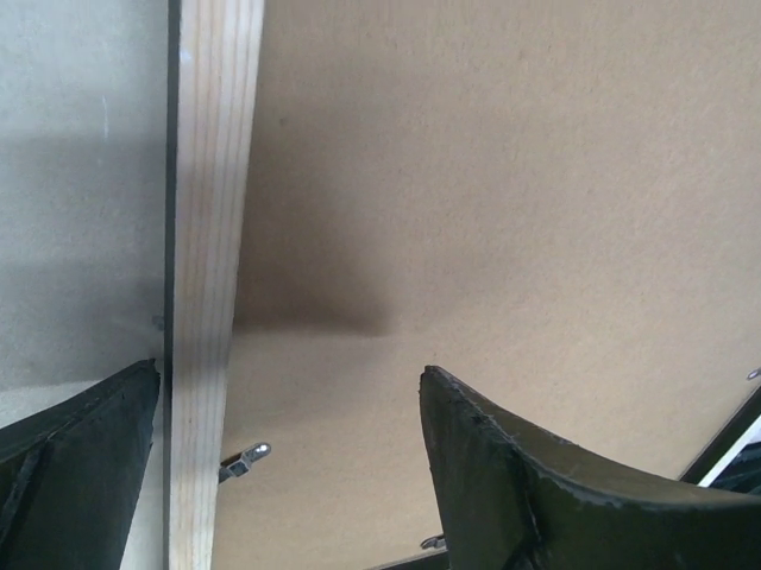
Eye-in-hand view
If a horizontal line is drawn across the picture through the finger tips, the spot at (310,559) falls below it.
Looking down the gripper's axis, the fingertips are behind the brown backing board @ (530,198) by 46 millimeters.
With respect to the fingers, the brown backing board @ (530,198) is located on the right.
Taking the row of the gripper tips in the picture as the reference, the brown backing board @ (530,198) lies above it.
